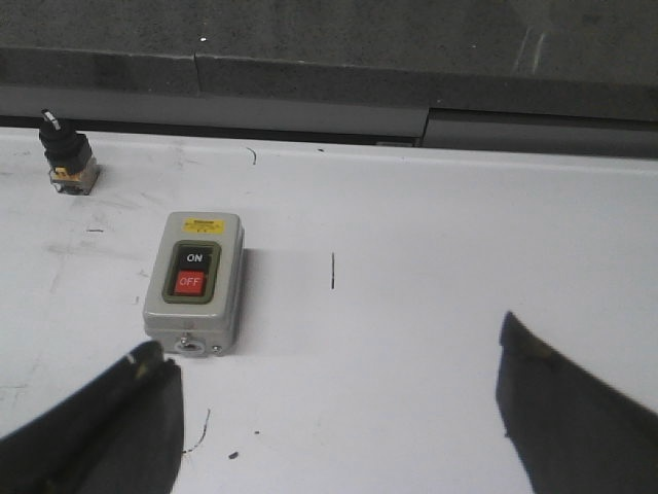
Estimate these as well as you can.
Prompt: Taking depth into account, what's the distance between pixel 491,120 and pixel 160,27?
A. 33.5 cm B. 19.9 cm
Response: A

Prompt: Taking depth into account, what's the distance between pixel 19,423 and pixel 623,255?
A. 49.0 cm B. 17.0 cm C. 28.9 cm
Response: A

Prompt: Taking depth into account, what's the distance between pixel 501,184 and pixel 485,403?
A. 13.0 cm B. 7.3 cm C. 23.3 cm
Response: C

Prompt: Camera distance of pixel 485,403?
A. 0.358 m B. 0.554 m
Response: A

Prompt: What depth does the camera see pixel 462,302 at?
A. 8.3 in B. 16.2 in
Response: B

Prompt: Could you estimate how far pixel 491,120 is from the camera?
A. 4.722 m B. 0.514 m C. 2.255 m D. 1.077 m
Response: B

